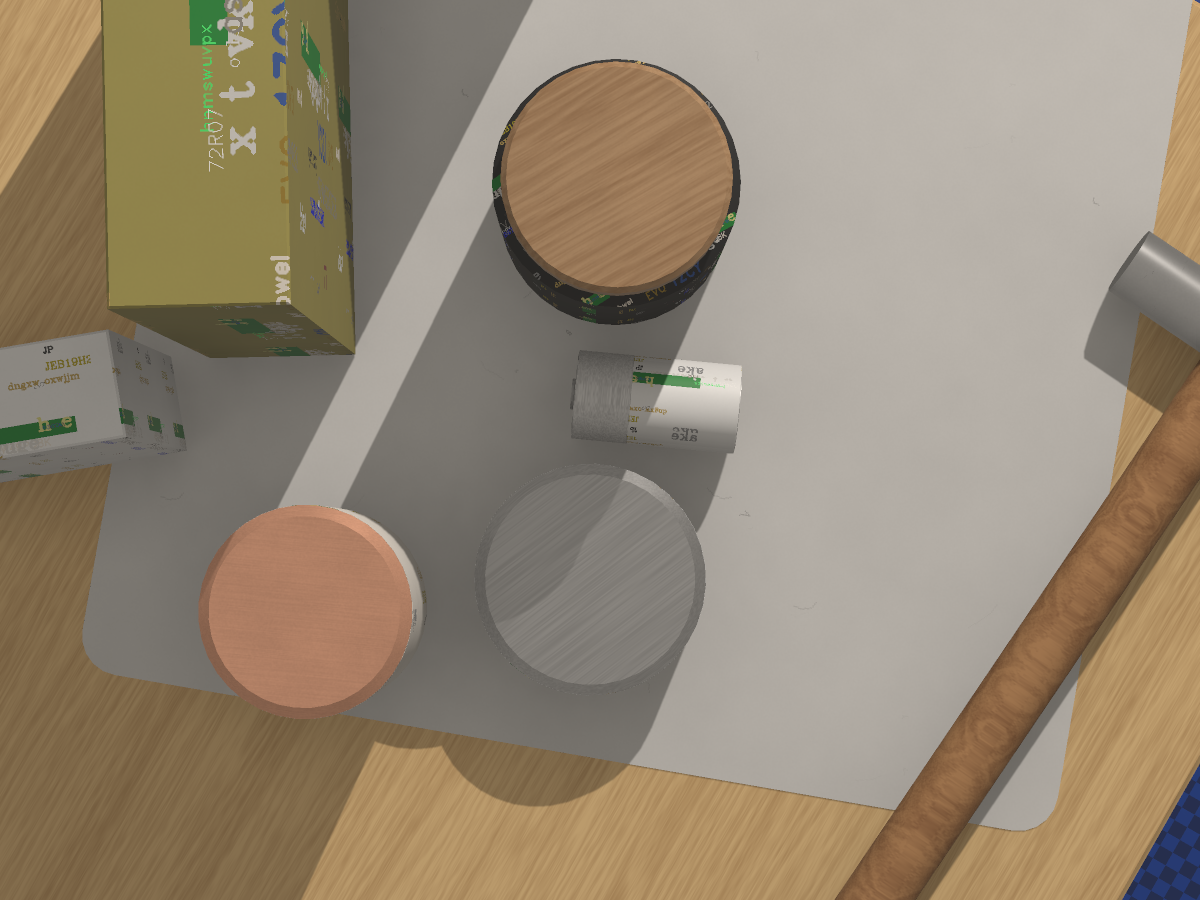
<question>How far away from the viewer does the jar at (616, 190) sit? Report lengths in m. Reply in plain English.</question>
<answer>1.18 meters.</answer>
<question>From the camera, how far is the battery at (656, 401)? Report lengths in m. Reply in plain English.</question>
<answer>It's roughly 1.27 meters from the lens.</answer>
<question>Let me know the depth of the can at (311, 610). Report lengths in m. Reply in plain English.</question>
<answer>Estimated at 1.19 meters.</answer>
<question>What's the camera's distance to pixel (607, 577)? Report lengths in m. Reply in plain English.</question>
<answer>Roughly 1.27 meters.</answer>
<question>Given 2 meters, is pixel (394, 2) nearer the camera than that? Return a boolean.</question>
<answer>true</answer>
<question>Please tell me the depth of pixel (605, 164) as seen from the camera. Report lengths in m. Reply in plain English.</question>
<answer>I'd estimate 1.18 meters.</answer>
